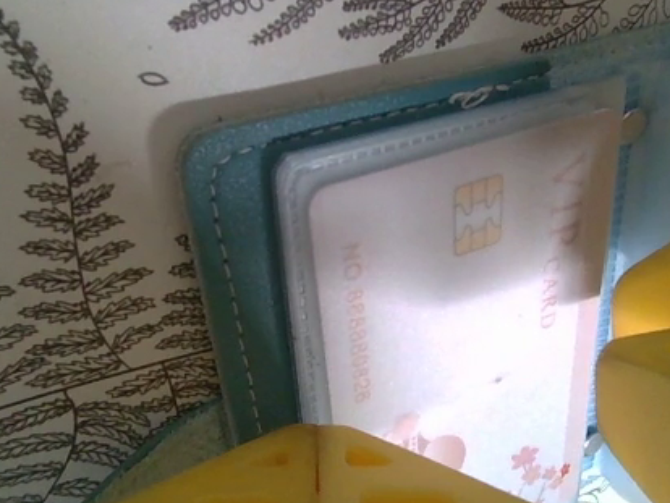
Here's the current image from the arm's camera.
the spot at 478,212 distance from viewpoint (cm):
9
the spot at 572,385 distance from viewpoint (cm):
12
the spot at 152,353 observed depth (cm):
9
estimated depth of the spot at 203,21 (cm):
7
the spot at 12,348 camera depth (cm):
8
